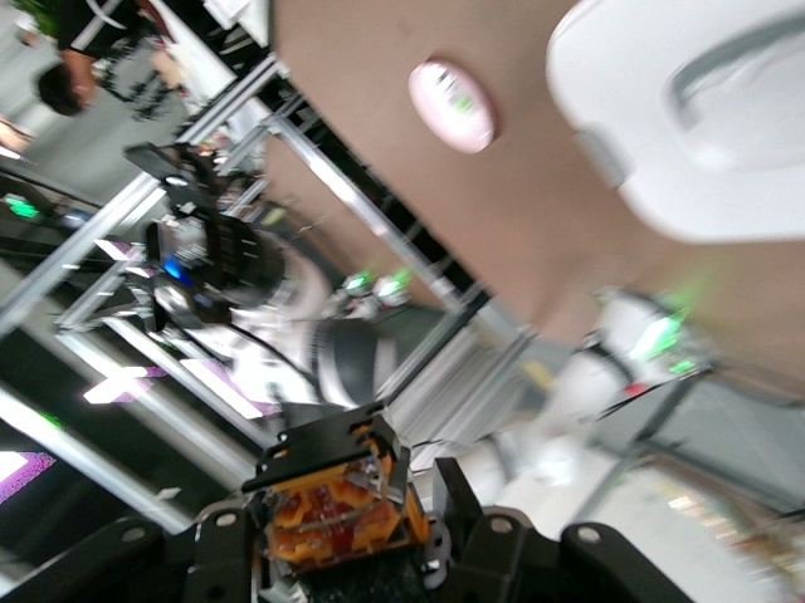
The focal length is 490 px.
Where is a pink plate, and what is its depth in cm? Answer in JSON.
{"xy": [450, 108], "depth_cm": 86.9}
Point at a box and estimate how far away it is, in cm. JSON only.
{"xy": [703, 113], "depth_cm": 35.2}
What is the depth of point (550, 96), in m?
0.677
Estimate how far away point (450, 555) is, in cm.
11.9
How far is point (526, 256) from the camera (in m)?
1.189
